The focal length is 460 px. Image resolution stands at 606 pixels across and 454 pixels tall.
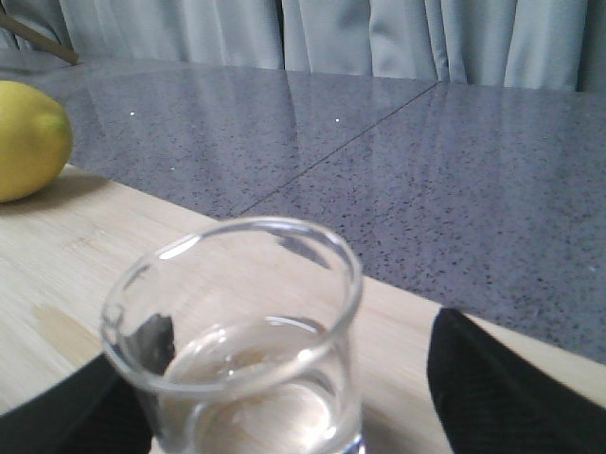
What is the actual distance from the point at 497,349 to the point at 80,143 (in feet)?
1.327

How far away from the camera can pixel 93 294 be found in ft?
0.618

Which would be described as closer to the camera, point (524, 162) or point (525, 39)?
point (524, 162)

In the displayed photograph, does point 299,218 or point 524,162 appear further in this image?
point 524,162

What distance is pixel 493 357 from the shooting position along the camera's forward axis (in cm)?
8.9

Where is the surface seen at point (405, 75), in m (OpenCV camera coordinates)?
(0.105, -0.149, 0.490)

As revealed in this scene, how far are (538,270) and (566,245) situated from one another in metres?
0.026

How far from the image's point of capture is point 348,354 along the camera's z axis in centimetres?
12.5

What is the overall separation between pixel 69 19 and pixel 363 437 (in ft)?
2.946

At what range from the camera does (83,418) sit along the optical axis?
7.1 centimetres

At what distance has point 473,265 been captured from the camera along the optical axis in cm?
20.9

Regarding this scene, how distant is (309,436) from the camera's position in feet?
0.286

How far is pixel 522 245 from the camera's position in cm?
21.8

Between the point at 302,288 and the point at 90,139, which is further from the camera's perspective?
the point at 90,139

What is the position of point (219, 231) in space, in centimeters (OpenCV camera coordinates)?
(-1.9, 0.3, 10.2)

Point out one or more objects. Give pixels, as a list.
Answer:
- clear glass beaker [236, 331]

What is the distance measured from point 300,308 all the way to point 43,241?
0.183 m

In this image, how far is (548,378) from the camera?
83 millimetres
